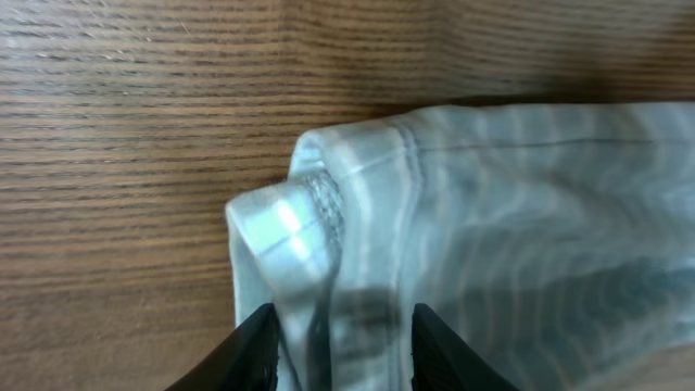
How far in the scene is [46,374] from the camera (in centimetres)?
10.2

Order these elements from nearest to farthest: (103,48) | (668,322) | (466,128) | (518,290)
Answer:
(103,48) → (466,128) → (518,290) → (668,322)

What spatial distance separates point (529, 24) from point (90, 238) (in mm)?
128

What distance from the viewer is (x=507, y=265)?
12.1cm

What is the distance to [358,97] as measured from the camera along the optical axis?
9.1 cm

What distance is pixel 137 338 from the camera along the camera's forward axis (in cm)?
10.3

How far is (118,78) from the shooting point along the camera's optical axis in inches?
3.08

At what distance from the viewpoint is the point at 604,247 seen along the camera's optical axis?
126mm

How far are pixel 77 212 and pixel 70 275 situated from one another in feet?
0.062

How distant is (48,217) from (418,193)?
9.5cm

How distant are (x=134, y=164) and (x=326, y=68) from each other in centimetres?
5.3

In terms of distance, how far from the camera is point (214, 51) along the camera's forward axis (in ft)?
0.264

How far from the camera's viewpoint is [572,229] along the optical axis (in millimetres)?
118

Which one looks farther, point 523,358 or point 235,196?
point 523,358

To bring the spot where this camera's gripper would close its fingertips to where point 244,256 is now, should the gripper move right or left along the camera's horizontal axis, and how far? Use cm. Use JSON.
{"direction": "left", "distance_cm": 2.8}

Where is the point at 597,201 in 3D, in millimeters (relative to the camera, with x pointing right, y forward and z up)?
(83, 116, -2)

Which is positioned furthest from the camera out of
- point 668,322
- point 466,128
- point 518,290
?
point 668,322

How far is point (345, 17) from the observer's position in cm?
8.4

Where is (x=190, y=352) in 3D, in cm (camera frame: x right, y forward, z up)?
(-4.9, 10.9, -4.8)

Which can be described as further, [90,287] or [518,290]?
[518,290]

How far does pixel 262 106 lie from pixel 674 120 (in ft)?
0.424

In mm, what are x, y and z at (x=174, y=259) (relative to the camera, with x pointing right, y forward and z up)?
(-48, 97, -17)

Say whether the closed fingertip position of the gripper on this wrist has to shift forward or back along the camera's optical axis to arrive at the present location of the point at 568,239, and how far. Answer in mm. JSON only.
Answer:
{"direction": "forward", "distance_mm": 25}

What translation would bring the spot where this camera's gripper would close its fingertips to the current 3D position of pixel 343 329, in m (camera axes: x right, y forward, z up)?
(-0.001, 0.007, -0.005)

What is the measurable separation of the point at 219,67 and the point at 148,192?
0.037 meters

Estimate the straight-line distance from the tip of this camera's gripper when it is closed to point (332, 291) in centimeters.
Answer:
0.9
